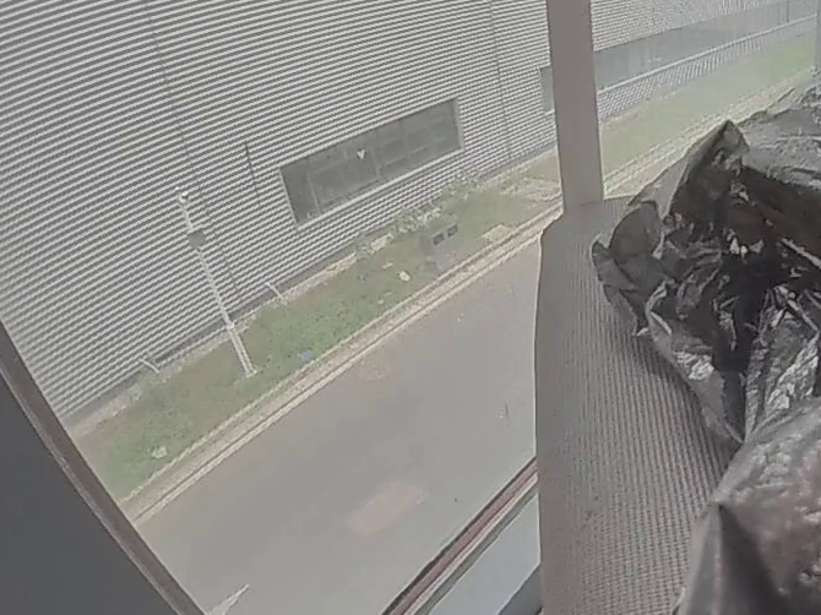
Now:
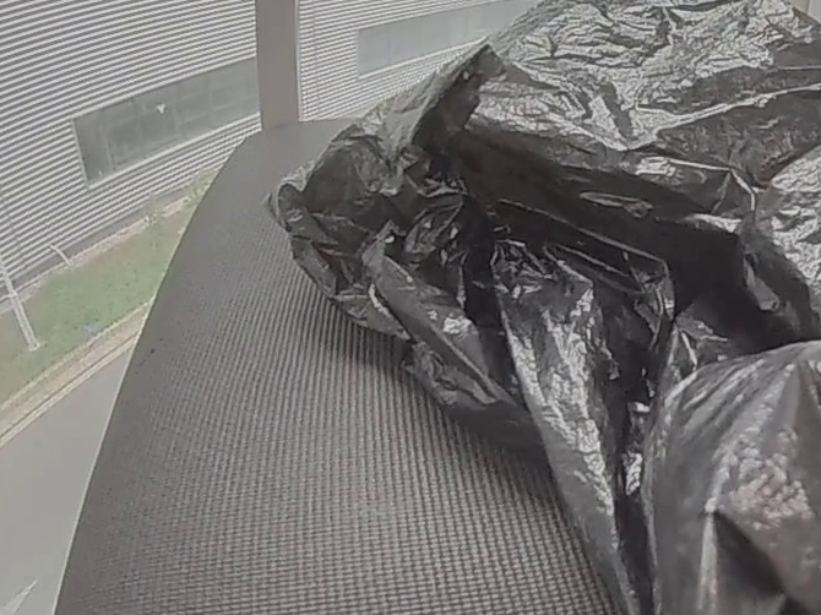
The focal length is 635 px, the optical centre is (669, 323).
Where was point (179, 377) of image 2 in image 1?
[623, 546]
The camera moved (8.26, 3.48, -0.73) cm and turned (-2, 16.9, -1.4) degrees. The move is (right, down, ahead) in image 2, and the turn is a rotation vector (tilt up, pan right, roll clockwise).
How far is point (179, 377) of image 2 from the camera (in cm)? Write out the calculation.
Match in image 1: (623, 546)
Lens distortion: too large to triangulate
Estimated depth ≈ 15.5 cm
